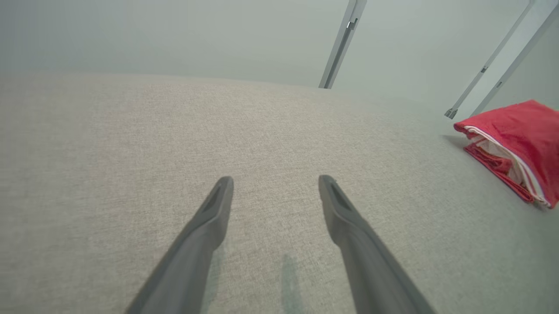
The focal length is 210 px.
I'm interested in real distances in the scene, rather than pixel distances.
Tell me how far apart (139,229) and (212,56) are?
540 millimetres

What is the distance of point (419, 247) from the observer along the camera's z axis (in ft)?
0.58

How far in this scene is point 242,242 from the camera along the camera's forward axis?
14.1 centimetres

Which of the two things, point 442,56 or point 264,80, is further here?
point 442,56

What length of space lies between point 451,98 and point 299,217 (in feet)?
4.74

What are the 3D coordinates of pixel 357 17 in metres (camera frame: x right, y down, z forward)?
(0.256, -0.436, 0.675)

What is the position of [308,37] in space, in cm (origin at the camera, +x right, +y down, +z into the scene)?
(9.6, -35.3, 64.9)

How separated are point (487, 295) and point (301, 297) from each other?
174 mm

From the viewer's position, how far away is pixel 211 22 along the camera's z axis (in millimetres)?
516

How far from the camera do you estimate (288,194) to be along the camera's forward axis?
0.18 metres

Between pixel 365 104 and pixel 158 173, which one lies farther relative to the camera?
pixel 365 104

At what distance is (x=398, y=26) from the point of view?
756 millimetres

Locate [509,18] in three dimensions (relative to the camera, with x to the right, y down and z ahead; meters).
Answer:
(1.094, -0.634, 0.921)

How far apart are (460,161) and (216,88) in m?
0.40

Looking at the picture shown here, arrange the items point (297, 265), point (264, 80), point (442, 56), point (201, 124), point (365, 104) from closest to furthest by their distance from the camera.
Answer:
point (297, 265), point (201, 124), point (365, 104), point (264, 80), point (442, 56)

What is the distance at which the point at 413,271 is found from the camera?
161 millimetres

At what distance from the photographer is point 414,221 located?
197mm

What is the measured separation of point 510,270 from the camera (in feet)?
0.64

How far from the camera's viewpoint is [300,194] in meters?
0.18

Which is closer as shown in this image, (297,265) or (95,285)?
(95,285)

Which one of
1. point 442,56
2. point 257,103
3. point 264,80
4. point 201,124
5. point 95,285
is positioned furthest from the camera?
point 442,56

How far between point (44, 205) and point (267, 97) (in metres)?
0.26

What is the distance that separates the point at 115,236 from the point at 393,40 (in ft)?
3.19
